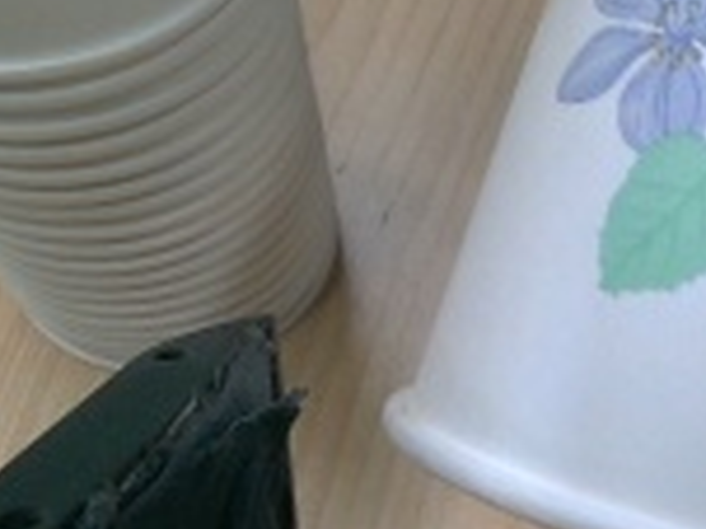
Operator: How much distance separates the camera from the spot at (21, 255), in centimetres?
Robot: The spot at (21, 255) sits about 20.1 centimetres away.
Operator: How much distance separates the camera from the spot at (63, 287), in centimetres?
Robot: The spot at (63, 287) sits about 20.8 centimetres away.
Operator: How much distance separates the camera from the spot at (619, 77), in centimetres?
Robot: The spot at (619, 77) sits about 9.3 centimetres away.
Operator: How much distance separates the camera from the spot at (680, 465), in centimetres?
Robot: The spot at (680, 465) sits about 8.4 centimetres away.
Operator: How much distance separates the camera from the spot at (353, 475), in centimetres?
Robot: The spot at (353, 475) sits about 21.9 centimetres away.
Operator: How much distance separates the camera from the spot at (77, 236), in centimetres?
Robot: The spot at (77, 236) sits about 19.0 centimetres away.
